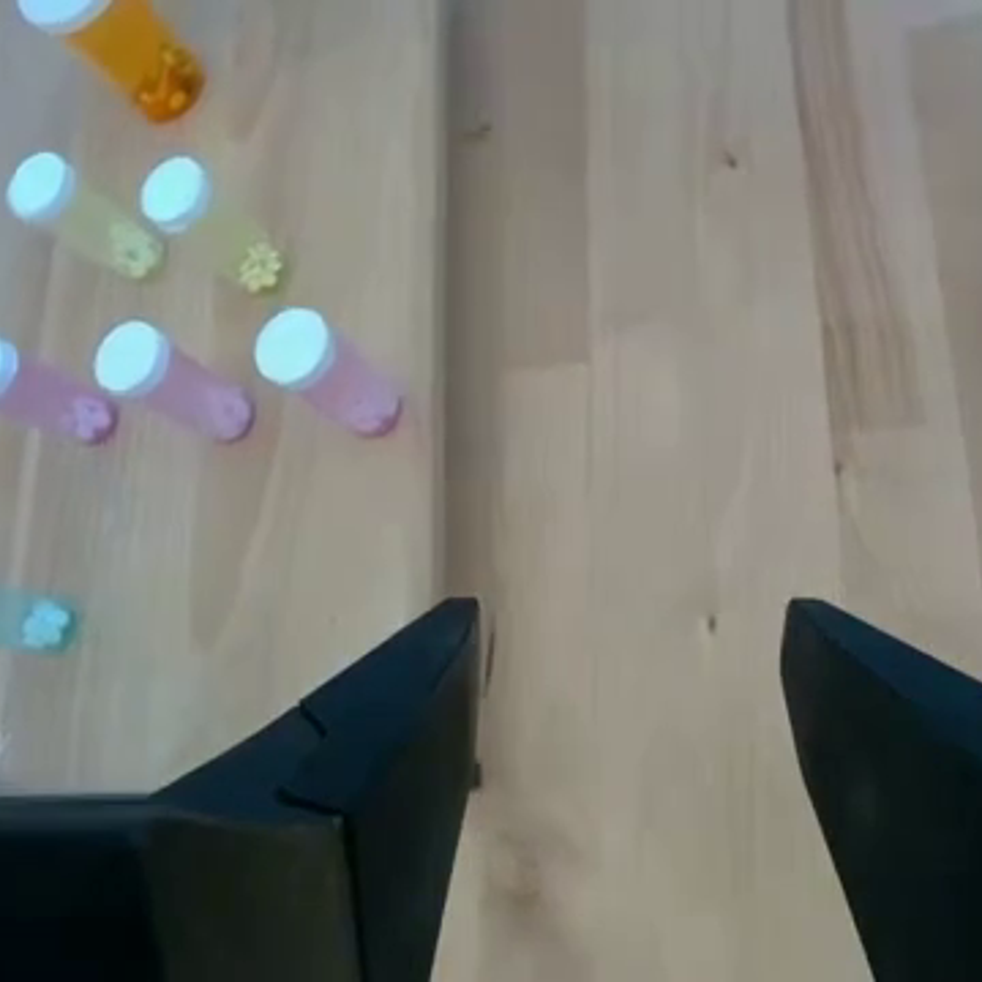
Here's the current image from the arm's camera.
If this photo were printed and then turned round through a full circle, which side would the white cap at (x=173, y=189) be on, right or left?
Left
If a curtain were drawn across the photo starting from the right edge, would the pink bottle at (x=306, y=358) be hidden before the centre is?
No
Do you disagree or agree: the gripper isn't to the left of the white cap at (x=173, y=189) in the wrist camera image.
Agree
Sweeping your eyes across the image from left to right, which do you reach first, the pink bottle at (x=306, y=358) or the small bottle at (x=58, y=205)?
The small bottle
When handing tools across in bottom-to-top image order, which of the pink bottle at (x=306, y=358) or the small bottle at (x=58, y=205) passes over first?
The pink bottle
